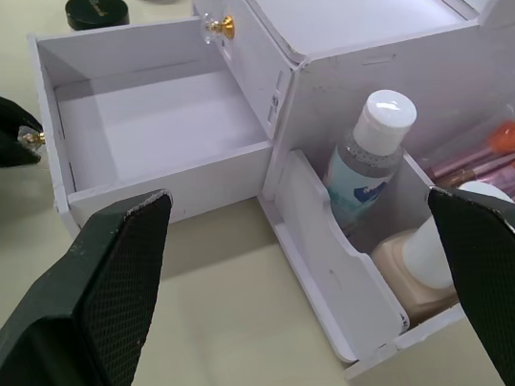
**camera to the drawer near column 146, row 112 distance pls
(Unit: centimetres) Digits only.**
27.6

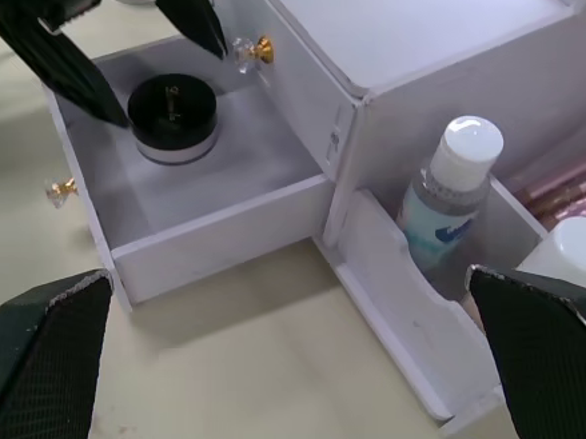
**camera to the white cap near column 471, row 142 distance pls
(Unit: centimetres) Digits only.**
20.1

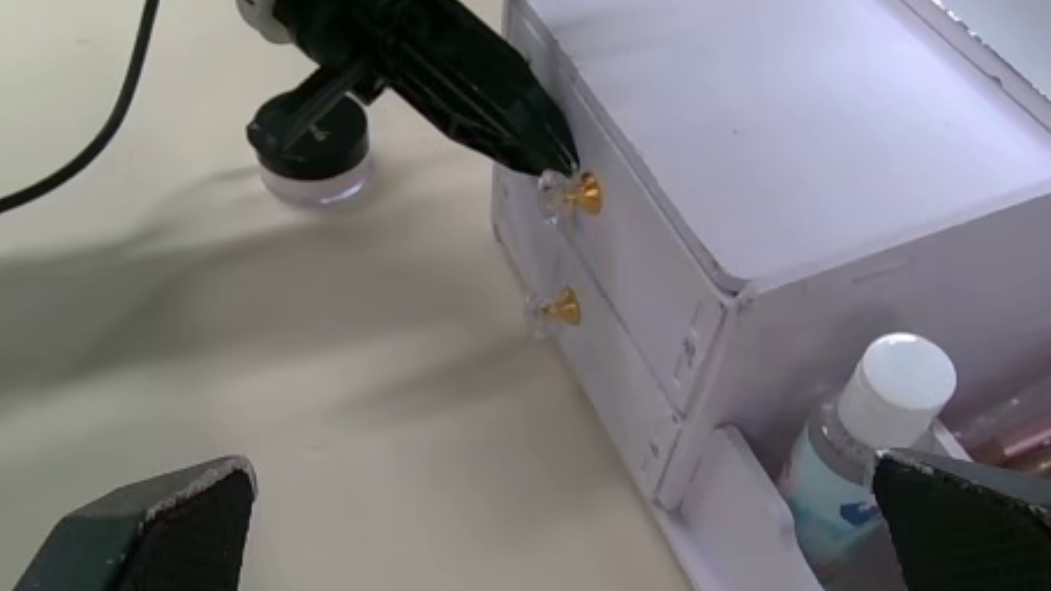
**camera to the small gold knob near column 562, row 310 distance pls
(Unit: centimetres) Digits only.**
33.5

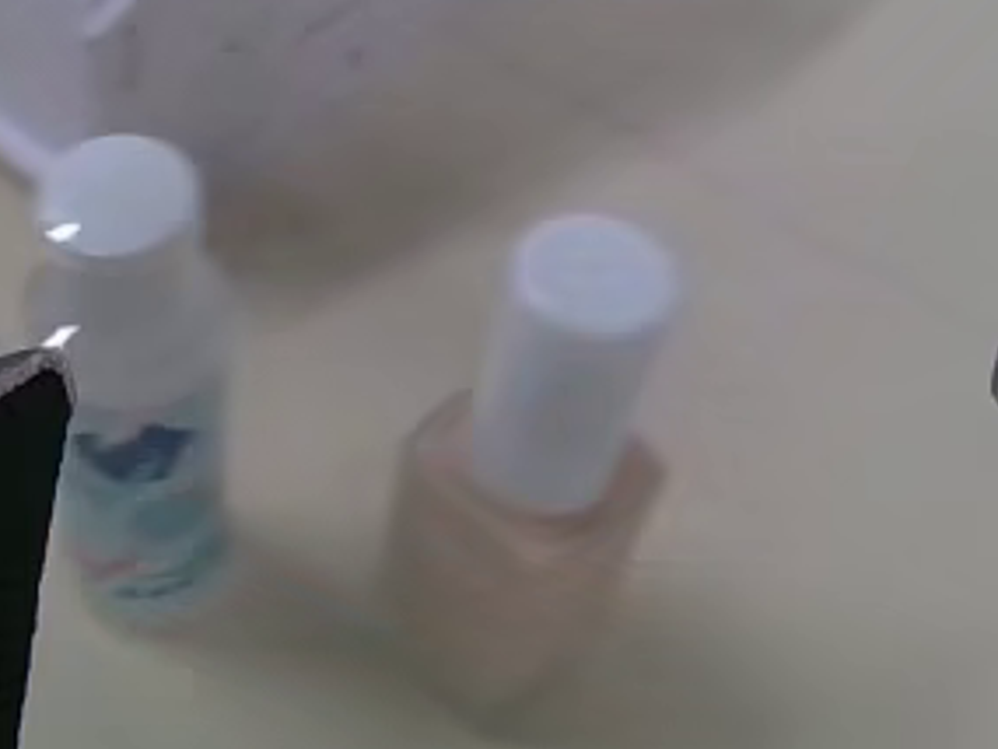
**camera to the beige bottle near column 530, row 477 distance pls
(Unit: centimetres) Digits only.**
20.8

